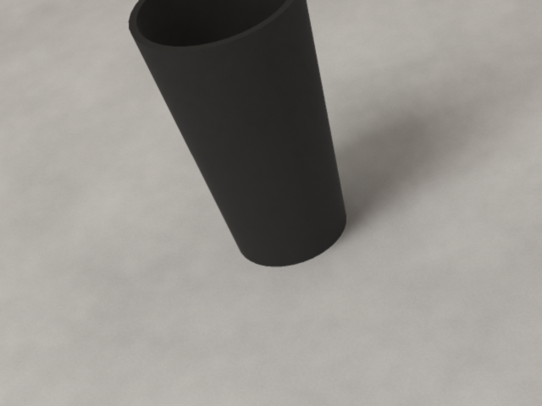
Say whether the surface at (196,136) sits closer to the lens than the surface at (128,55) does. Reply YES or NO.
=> YES
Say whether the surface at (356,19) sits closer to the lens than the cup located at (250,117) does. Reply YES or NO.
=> NO
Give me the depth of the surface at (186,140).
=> I'd say 55 cm.
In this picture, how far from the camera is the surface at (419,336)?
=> Roughly 53 cm from the viewpoint.
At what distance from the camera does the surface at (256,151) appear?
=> Somewhere near 54 cm.
